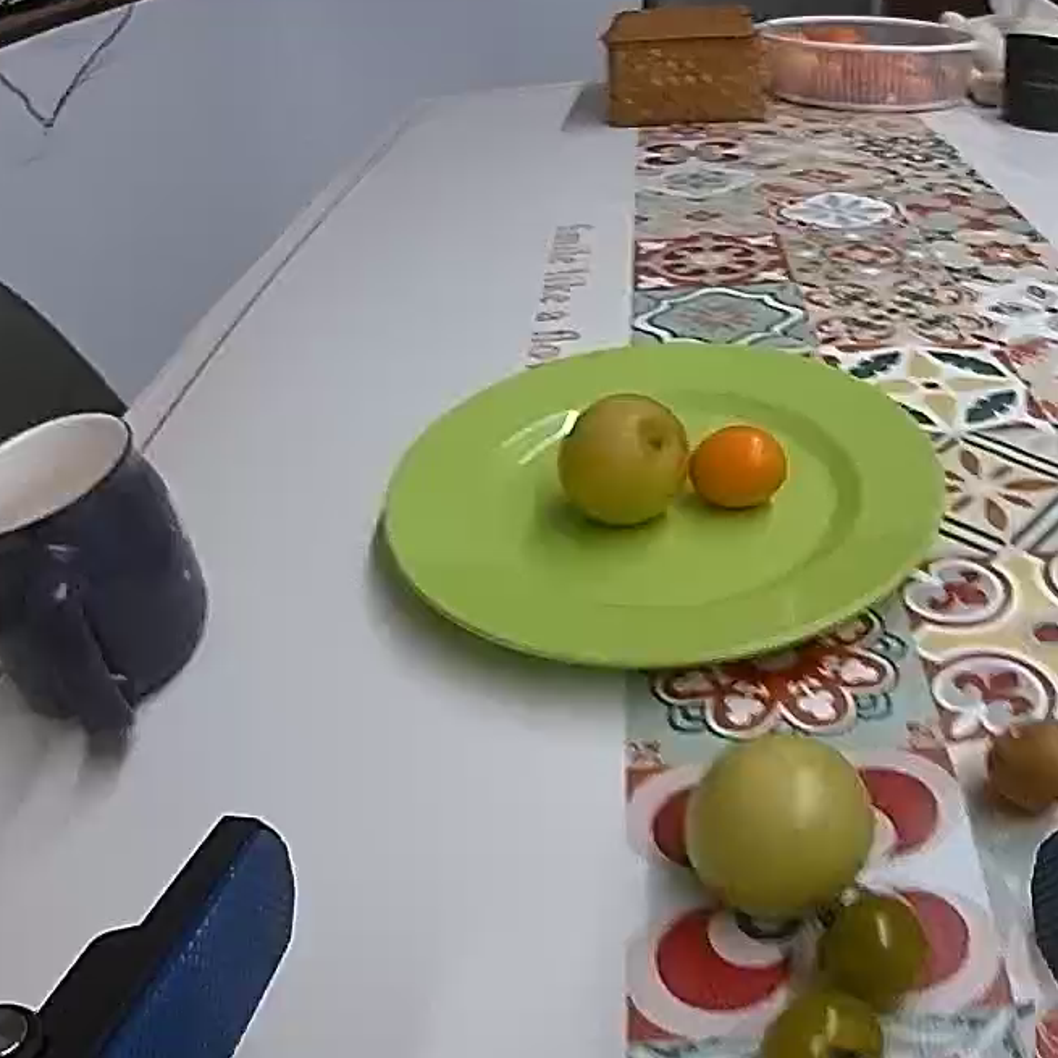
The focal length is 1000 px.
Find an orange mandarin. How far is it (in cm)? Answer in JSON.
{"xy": [735, 466], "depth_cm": 37.9}
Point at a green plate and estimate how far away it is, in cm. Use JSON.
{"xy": [514, 575], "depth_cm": 36.2}
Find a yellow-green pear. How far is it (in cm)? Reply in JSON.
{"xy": [622, 462], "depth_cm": 36.9}
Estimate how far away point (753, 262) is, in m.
0.619
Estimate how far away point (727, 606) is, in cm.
33.8
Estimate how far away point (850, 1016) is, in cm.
20.4
